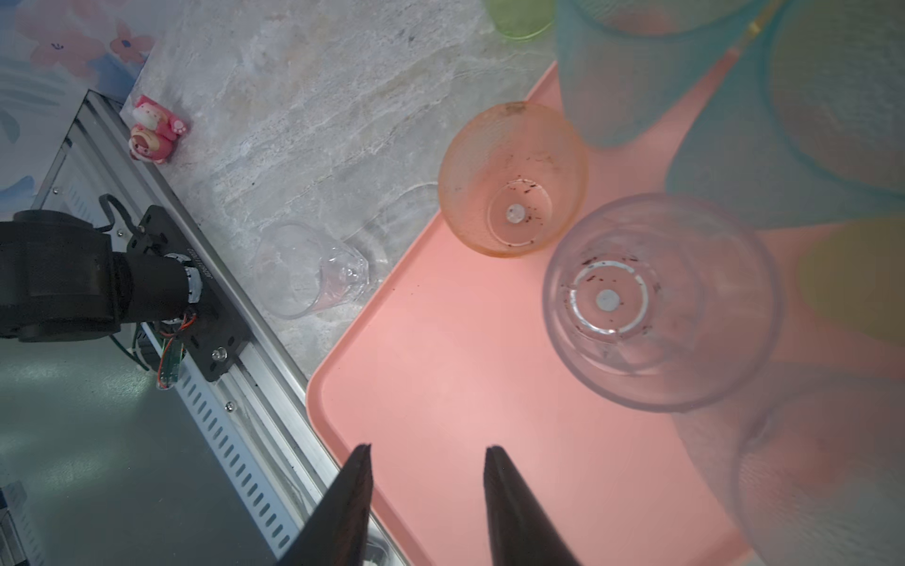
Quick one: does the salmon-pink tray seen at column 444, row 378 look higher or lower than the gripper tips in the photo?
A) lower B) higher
B) higher
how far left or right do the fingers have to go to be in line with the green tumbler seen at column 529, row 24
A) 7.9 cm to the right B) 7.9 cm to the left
A) 7.9 cm to the right
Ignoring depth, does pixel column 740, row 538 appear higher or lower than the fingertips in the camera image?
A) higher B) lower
B) lower
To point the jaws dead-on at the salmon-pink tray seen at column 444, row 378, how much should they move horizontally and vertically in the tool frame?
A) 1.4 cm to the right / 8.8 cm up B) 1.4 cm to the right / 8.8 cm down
B) 1.4 cm to the right / 8.8 cm down
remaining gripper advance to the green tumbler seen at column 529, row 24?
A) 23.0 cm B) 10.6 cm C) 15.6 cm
A) 23.0 cm
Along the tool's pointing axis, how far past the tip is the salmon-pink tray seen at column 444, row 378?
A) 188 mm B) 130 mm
B) 130 mm
